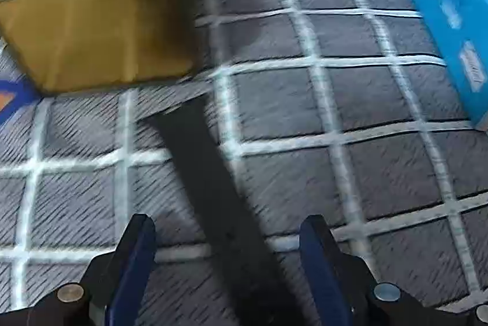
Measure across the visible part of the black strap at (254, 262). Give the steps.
Physical size ~ 2.1 cm
Edge pixels: (218, 280), (275, 253)
Size in pixels = sqrt((275 - 218)**2 + (280 - 253)**2) = 63 px
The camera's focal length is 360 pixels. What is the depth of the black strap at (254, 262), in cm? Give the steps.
Distance = focal length * physical size / size in pixels = 360 * 2.1 / 63 = 12.0 cm
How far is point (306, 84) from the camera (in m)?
0.15
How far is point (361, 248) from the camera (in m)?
0.12
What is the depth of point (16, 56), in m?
0.13
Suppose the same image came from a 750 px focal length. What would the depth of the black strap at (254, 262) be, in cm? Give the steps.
Distance = focal length * physical size / size in pixels = 750 * 2.1 / 63 = 25.0 cm
